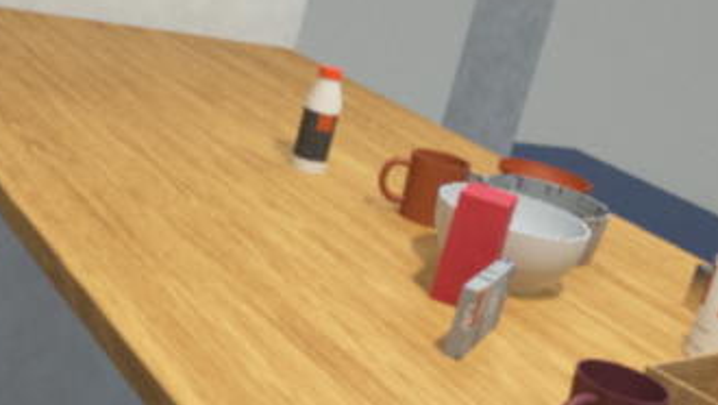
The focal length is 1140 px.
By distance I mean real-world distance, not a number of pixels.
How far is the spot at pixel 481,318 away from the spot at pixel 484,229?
roughly 111 mm
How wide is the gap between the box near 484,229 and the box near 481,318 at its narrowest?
roughly 12 mm
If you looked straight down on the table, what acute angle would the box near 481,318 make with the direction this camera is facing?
roughly 19°
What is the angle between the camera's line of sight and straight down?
roughly 75°
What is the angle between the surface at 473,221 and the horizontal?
roughly 90°
